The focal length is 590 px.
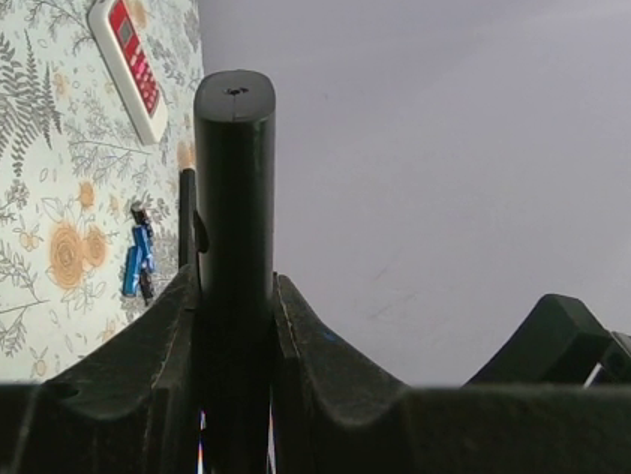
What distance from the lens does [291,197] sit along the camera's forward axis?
30.89 inches

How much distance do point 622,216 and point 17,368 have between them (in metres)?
0.685

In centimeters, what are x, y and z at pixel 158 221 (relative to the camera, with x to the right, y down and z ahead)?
(-15.0, -1.5, 54.6)

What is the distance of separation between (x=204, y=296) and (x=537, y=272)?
2.331 ft

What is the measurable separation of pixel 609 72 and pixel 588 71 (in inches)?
0.91

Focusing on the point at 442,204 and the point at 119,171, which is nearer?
the point at 119,171

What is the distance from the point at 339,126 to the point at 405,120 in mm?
85

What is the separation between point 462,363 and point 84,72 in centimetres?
56.2

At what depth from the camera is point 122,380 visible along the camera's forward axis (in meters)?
0.079

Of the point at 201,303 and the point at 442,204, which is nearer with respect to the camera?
the point at 201,303

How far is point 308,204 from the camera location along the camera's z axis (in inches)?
30.79

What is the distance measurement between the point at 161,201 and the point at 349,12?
0.406m

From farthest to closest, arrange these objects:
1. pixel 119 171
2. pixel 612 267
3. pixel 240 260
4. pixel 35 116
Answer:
pixel 612 267
pixel 119 171
pixel 35 116
pixel 240 260

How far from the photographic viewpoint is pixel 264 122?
0.087 m

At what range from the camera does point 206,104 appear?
0.089 meters

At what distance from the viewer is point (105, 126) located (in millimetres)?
453

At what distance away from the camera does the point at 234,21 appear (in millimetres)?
805

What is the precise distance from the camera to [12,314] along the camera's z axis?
313mm

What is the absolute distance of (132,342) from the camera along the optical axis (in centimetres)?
9.4

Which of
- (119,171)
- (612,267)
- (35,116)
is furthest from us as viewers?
(612,267)

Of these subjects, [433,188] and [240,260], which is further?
[433,188]

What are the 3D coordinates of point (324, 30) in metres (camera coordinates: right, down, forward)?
(0.012, -0.279, 0.793)

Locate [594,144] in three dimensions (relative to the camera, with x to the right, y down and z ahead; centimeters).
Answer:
(33.4, -11.2, 74.6)
